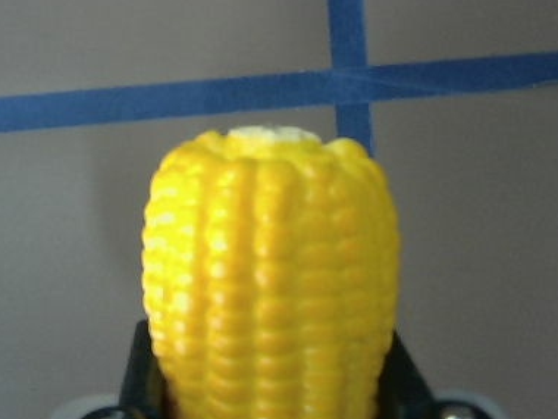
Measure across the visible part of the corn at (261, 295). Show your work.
Actual size ~ 4.8 cm
Edges: (144, 295), (395, 295)
Apparent size = 395 - 144 = 251 px
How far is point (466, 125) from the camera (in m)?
0.191
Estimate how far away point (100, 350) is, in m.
0.191
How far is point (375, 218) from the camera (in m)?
0.127
